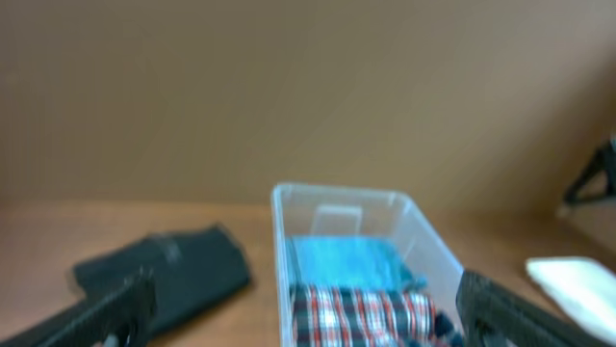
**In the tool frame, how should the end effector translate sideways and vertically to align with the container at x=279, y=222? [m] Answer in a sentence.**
It's 0.05 meters left and 0.21 meters down in the gripper's frame.

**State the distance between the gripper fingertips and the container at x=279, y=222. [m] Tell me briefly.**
roughly 0.39 meters

